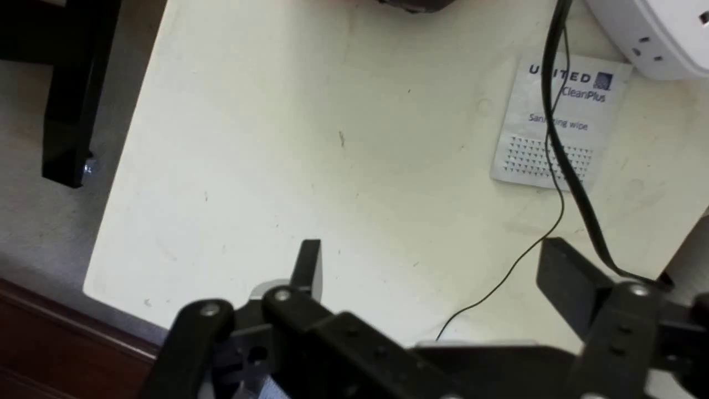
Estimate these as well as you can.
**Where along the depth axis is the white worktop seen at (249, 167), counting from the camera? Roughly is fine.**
26 cm.

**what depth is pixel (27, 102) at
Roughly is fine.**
94 cm.

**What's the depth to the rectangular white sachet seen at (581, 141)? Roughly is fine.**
24 cm.

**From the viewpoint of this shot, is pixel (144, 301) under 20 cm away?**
No.

